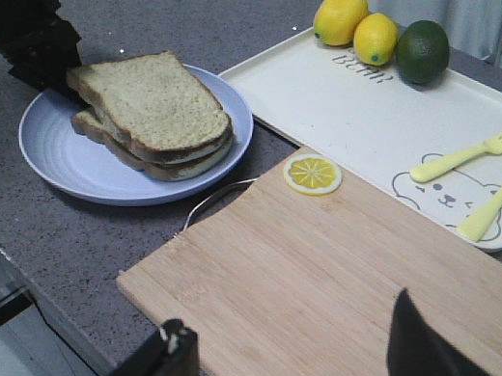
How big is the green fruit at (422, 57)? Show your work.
Real span ~ 7.7 cm
Edges: (422, 20), (422, 83)
Span in the image = 83 - 20 = 63 px
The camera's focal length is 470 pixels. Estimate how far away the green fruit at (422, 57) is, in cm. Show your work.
Distance from the camera = focal length * real span / span in the image = 470 * 7.7 / 63 = 57.4 cm
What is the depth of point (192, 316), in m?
0.357
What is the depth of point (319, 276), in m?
0.391
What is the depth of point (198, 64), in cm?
62.0
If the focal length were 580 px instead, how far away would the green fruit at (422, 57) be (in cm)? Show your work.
Distance from the camera = focal length * real span / span in the image = 580 * 7.7 / 63 = 70.9 cm
